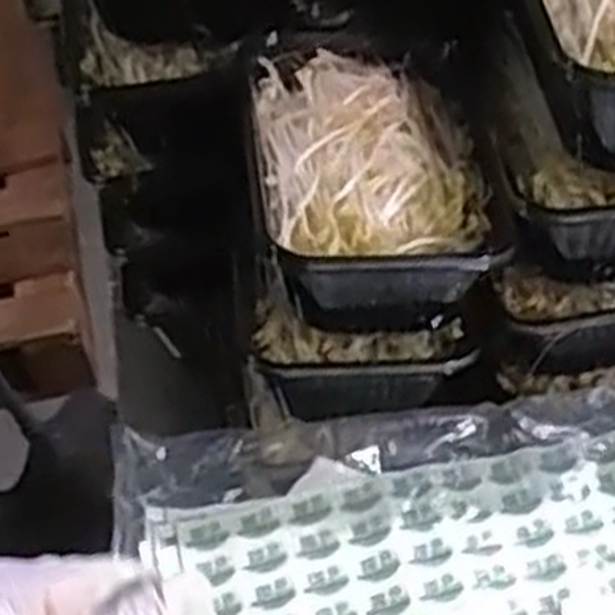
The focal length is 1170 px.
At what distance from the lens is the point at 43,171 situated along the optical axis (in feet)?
6.877

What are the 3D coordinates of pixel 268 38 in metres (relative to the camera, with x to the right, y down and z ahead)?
(-0.020, -0.141, 0.645)

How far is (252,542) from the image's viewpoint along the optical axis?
597mm

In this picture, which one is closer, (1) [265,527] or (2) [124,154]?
(1) [265,527]

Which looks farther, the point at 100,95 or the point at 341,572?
the point at 100,95

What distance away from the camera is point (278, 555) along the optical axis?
1.935 feet

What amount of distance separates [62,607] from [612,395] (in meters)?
0.370

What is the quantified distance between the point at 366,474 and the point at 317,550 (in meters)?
0.047

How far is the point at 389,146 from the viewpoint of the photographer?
585 millimetres

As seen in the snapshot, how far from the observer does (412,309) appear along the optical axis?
0.580 metres

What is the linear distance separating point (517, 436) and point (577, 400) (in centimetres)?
4.0

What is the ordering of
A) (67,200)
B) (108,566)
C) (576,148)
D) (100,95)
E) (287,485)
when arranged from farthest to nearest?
1. (67,200)
2. (100,95)
3. (287,485)
4. (576,148)
5. (108,566)

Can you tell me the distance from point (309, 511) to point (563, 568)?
5.25 inches

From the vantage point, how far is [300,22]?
0.664 metres

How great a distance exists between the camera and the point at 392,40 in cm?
65.2

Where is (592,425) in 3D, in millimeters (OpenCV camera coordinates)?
(153, 63, 619)

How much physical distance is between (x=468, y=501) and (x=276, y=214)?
0.575 feet

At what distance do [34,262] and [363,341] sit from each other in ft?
4.684

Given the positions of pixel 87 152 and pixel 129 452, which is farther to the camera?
pixel 87 152

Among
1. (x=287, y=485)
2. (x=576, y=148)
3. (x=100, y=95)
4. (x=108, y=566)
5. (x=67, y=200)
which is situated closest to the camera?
(x=108, y=566)

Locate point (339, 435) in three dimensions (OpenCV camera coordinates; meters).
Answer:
(0.017, 0.068, 0.627)

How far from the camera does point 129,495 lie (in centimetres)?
60.4

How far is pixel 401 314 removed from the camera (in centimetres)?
58.0
